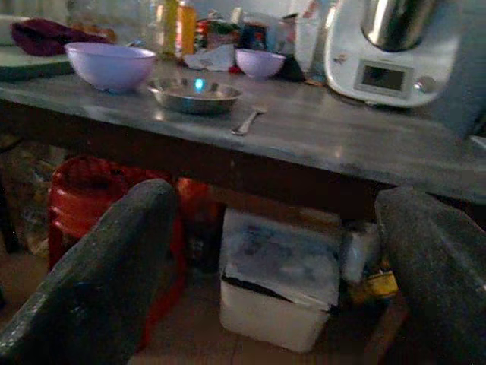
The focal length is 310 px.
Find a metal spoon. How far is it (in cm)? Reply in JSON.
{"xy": [241, 129], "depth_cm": 44.0}
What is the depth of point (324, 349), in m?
0.941
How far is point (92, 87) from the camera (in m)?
0.531
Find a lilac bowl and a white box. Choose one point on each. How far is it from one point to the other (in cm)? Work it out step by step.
Lilac bowl: pixel (257, 64), depth ≈ 83.0 cm
White box: pixel (262, 317), depth ≈ 89.2 cm
Difference across the image ≈ 70.9 cm
Depth difference = 89.2 - 83.0 = 6.2 cm
Straight-line distance = √(difference across the image² + depth difference²) = √(70.9² + 6.2²) = 71.2 cm
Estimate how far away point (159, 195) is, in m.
0.087
